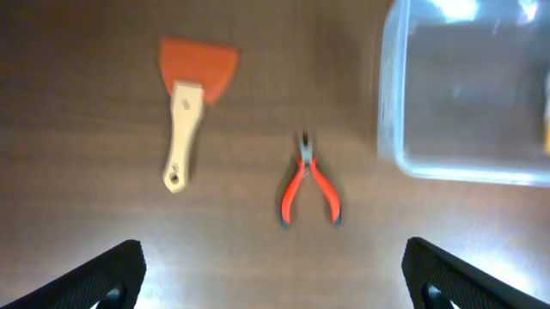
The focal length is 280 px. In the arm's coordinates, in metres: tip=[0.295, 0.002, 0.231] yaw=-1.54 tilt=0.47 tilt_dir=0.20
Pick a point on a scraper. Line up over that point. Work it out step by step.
Scraper: at (198, 63)
Going straight down, the gripper lands at: (291, 186)
Error right in the picture: about -0.114 m
Error up in the picture: about 0.146 m
Picture right, in the arm's axes = (cos(yaw), sin(yaw)) = (cos(-1.54), sin(-1.54)) = (0.031, -1.000)
Picture up, in the arm's axes = (-sin(yaw), cos(yaw)) = (1.000, 0.031)
Move = error right * picture right + error up * picture up = -0.114 * (0.031, -1.000) + 0.146 * (1.000, 0.031) = (0.142, 0.119) m
Target = tip + move = (0.295, 0.002) + (0.142, 0.119) = (0.437, 0.121) m
Length of the move = sqrt(0.142^2 + 0.119^2) = 0.185 m
Lined up to begin with (within 0.02 m)? 0.185 >= 0.02, so no
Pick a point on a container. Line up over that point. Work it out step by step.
Container: at (465, 69)
Going straight down, the gripper lands at: (291, 186)
Error right in the picture: about 0.199 m
Error up in the picture: about 0.137 m
Picture right, in the arm's axes = (cos(yaw), sin(yaw)) = (cos(-1.54), sin(-1.54)) = (0.031, -1.000)
Picture up, in the arm's axes = (-sin(yaw), cos(yaw)) = (1.000, 0.031)
Move = error right * picture right + error up * picture up = 0.199 * (0.031, -1.000) + 0.137 * (1.000, 0.031) = (0.143, -0.195) m
Target = tip + move = (0.295, 0.002) + (0.143, -0.195) = (0.438, -0.193) m
Length of the move = sqrt(0.143^2 + (-0.195)^2) = 0.242 m
Lined up to begin with (within 0.02 m)? 0.242 >= 0.02, so no
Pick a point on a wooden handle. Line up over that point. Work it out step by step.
Wooden handle: at (187, 106)
Going straight down, the gripper lands at: (291, 186)
Error right in the picture: about -0.122 m
Error up in the picture: about 0.092 m
Picture right, in the arm's axes = (cos(yaw), sin(yaw)) = (cos(-1.54), sin(-1.54)) = (0.031, -1.000)
Picture up, in the arm's axes = (-sin(yaw), cos(yaw)) = (1.000, 0.031)
Move = error right * picture right + error up * picture up = -0.122 * (0.031, -1.000) + 0.092 * (1.000, 0.031) = (0.088, 0.125) m
Target = tip + move = (0.295, 0.002) + (0.088, 0.125) = (0.383, 0.127) m
Length of the move = sqrt(0.088^2 + 0.125^2) = 0.153 m
Lined up to begin with (within 0.02 m)? 0.153 >= 0.02, so no
